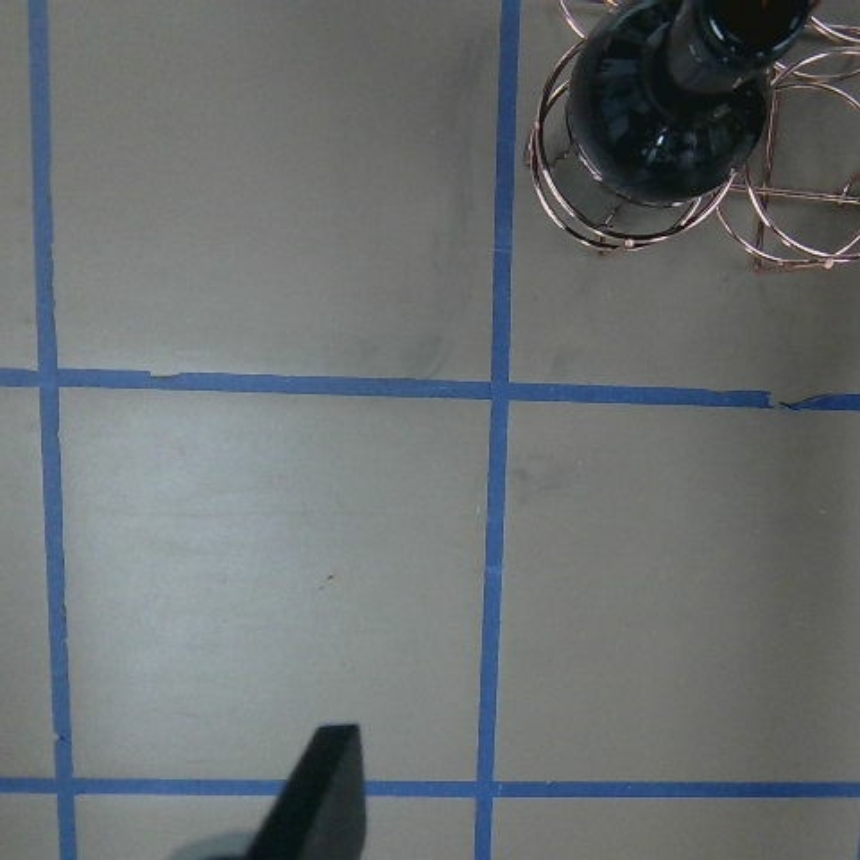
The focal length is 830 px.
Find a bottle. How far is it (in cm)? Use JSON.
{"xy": [665, 111], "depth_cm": 27.2}
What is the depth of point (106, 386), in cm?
45.2
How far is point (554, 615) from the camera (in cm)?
48.4
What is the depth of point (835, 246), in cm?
46.1
